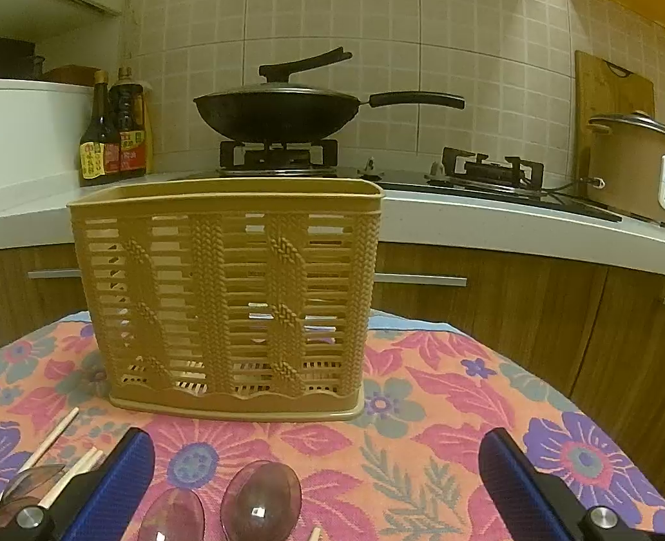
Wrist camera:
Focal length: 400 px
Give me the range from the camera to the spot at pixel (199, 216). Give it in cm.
20.0

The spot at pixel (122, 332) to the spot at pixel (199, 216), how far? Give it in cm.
9.6

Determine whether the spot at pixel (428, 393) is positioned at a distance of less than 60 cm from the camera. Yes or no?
Yes.

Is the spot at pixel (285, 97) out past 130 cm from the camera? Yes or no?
No.

